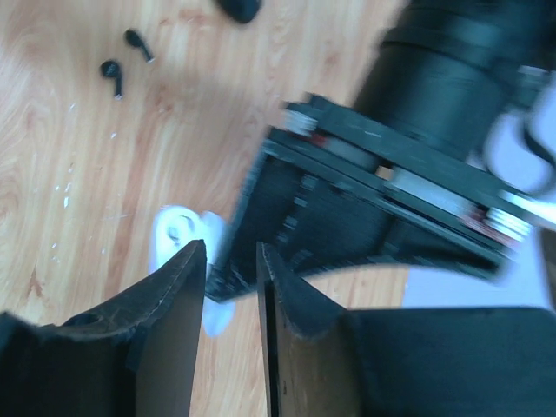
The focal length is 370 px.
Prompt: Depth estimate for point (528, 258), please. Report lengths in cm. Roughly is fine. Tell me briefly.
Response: In camera coordinates, point (528, 258) has a depth of 48 cm.

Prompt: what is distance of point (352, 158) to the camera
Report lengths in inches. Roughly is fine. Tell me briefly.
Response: Along the camera's viewing axis, point (352, 158) is 6 in out.

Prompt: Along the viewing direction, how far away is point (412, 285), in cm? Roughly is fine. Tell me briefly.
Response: Relative to the camera, point (412, 285) sits at a depth of 59 cm.

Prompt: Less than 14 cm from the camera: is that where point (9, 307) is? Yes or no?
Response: no

